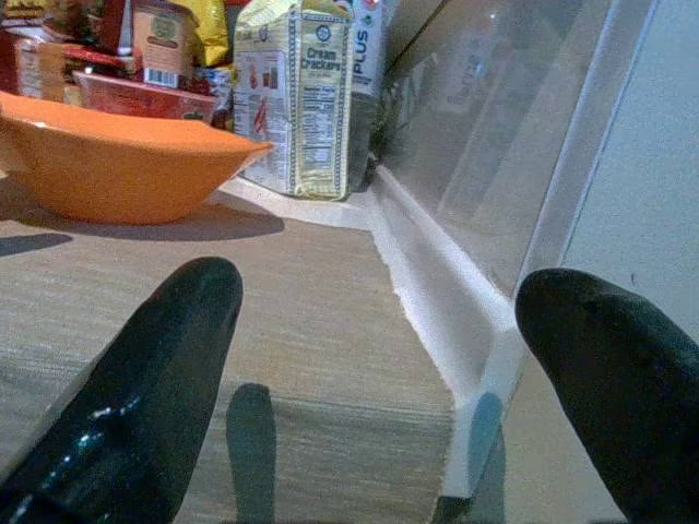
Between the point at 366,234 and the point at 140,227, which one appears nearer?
the point at 140,227

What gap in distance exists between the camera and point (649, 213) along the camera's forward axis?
116 millimetres

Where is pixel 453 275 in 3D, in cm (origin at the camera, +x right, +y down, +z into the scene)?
(4.5, 0.7, 19.0)

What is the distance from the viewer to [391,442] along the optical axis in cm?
13.7

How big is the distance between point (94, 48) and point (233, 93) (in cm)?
16.1

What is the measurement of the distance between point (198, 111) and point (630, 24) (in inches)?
14.68

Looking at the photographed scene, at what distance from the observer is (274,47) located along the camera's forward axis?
1.345 ft

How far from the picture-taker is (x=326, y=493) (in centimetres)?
14.2

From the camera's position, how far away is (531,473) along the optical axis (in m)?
0.145

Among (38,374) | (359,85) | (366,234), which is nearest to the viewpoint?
(38,374)

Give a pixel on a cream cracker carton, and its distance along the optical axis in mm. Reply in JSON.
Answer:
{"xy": [297, 93], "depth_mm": 421}

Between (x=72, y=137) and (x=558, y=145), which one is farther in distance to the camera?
(x=72, y=137)

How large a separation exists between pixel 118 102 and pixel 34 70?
220mm

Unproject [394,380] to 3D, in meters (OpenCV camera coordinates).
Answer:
(0.016, 0.043, 0.154)

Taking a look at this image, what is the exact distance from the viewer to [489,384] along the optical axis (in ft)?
0.448

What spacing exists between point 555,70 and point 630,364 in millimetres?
109

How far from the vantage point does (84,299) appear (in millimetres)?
170

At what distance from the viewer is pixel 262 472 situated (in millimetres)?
139
